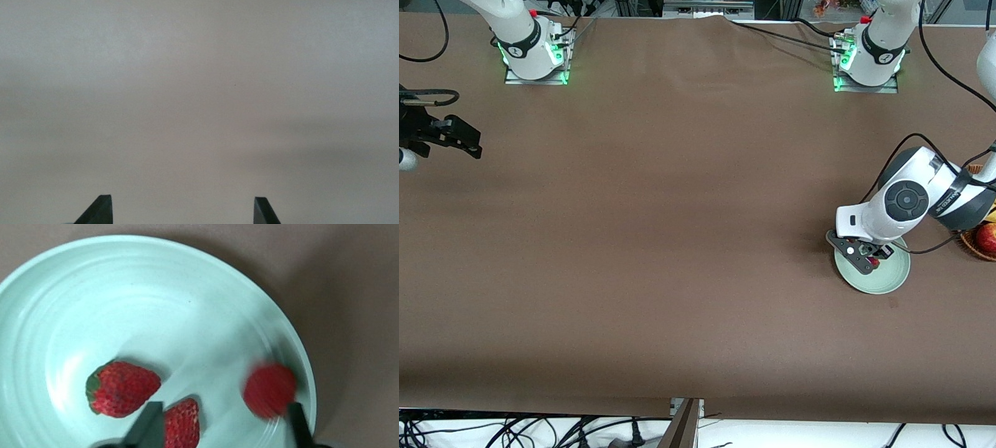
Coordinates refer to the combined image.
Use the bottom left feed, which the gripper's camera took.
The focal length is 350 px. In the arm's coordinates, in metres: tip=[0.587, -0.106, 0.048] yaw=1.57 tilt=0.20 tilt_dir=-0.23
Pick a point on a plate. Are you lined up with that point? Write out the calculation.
Plate: pixel (34, 311)
Going straight down, the gripper lands at: (232, 369)
Offset right in the picture: about -0.113 m
Offset up in the picture: about 0.039 m
Picture right, in the arm's axes = (cos(yaw), sin(yaw)) = (cos(1.57), sin(1.57)) = (0.001, 1.000)
Picture up, in the arm's axes = (-sin(yaw), cos(yaw)) = (-1.000, 0.001)
Move = offset right * picture right + offset up * picture up = -0.113 * (0.001, 1.000) + 0.039 * (-1.000, 0.001) = (-0.039, -0.113) m
Target = tip + move = (0.587, -0.106) + (-0.039, -0.113) = (0.548, -0.219) m
Length of the move = sqrt((-0.039)^2 + (-0.113)^2) = 0.120 m
Lined up (within 0.02 m)? 0.120 >= 0.02, so no
